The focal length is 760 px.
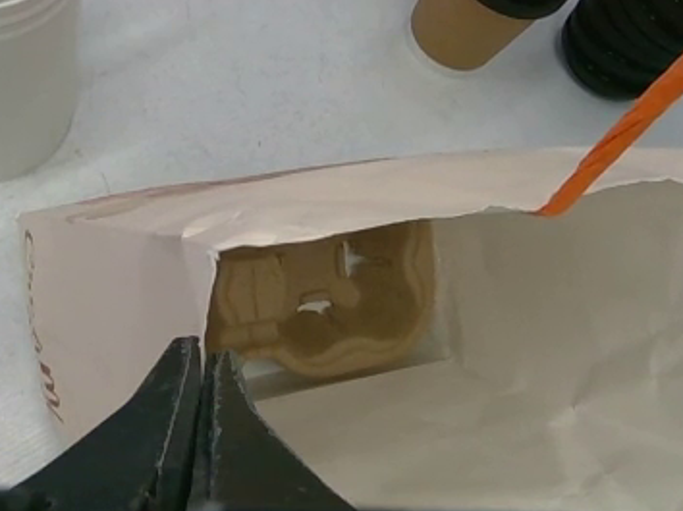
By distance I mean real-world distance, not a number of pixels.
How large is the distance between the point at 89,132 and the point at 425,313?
22.9 centimetres

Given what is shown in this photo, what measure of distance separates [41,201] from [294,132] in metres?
0.170

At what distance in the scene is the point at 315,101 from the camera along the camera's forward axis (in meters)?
0.518

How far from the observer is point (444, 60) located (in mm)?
548

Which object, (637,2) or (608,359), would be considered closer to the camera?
(608,359)

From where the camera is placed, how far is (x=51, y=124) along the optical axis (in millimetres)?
404

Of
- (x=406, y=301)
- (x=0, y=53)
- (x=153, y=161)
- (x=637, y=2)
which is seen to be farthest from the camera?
(x=637, y=2)

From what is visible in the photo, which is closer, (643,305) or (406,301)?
(643,305)

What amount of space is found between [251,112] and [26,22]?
202mm

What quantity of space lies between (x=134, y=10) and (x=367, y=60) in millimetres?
165

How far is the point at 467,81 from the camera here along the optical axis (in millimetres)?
570

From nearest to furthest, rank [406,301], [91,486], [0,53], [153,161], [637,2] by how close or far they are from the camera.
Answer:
[91,486] < [0,53] < [406,301] < [153,161] < [637,2]

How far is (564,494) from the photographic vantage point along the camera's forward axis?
0.313m

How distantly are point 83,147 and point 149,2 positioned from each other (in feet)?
0.397

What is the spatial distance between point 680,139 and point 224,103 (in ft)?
1.169

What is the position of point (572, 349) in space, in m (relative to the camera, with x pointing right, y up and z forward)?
(0.098, -0.041, 0.345)

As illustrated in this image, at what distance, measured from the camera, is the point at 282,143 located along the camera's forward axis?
49.6cm

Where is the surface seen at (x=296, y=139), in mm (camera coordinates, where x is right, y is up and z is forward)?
(-31, 76, 501)

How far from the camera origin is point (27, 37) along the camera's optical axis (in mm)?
318

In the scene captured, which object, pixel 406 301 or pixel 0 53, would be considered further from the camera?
pixel 406 301

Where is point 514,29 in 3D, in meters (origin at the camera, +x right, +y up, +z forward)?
(0.107, 0.142, 0.502)

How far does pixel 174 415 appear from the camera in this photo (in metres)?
0.102

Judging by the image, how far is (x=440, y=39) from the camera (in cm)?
52.4
